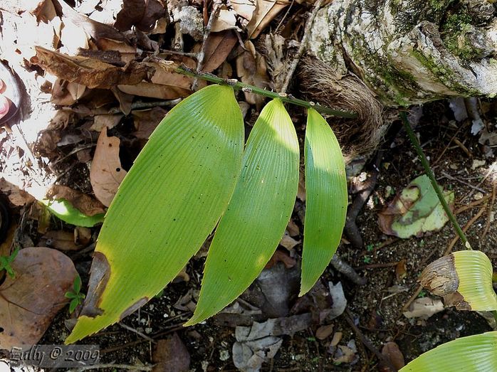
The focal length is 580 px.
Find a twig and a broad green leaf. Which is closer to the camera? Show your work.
Twig: at (258, 91), depth ≈ 51.3 cm
Broad green leaf: at (164, 207), depth ≈ 43.2 cm
Depths: 43.2 < 51.3
Answer: broad green leaf
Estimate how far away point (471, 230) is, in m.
0.714
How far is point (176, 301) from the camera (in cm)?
69.3
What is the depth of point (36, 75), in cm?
64.2
